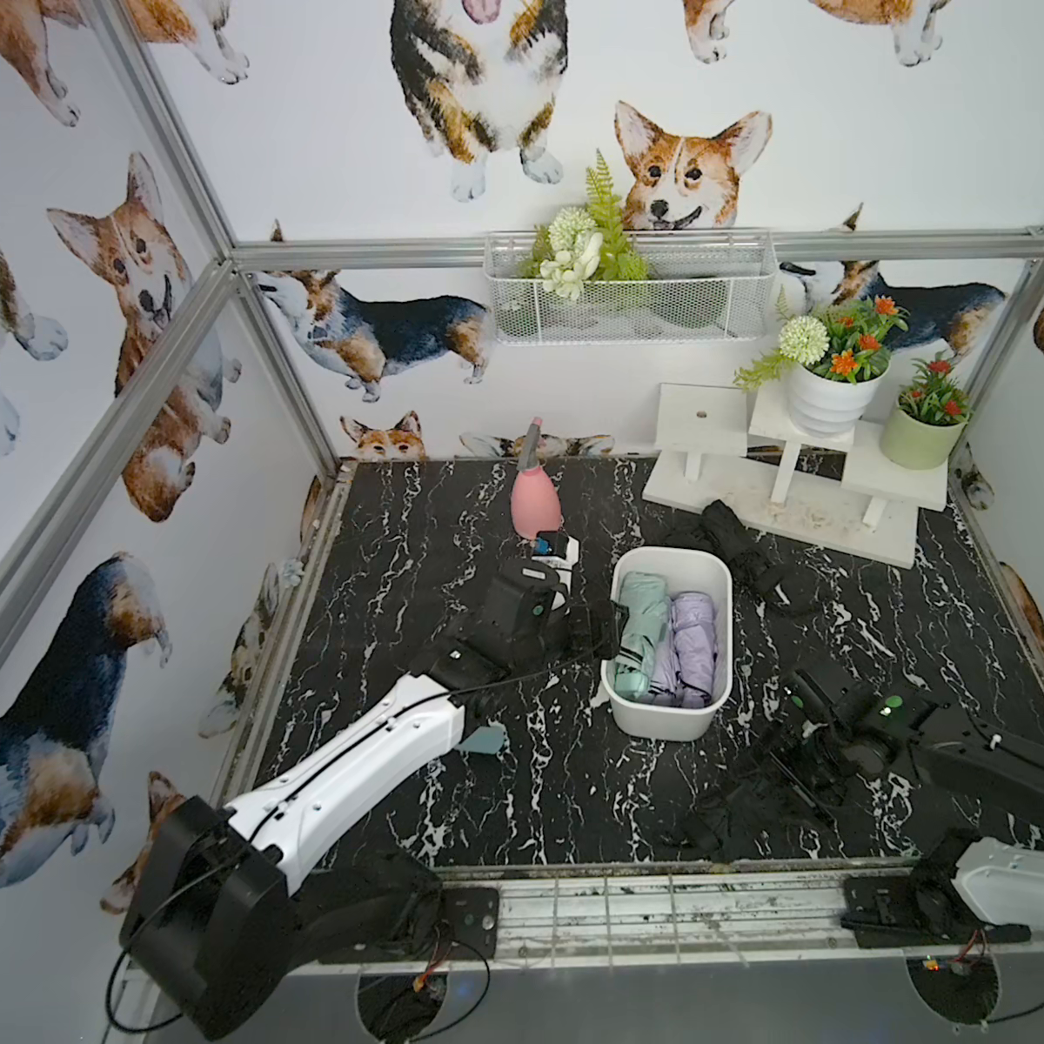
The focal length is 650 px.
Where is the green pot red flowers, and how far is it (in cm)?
(922, 425), 93.7 cm
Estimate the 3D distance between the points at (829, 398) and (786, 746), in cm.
45.7
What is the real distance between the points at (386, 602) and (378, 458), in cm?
35.3
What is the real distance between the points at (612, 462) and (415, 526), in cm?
38.2
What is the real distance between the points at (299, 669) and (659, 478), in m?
0.66
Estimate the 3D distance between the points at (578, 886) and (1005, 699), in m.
0.65
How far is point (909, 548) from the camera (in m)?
1.10
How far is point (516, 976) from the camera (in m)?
0.73
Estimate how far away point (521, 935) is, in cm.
74.9
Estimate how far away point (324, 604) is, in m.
1.04
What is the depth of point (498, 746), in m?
0.88
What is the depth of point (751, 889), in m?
0.79
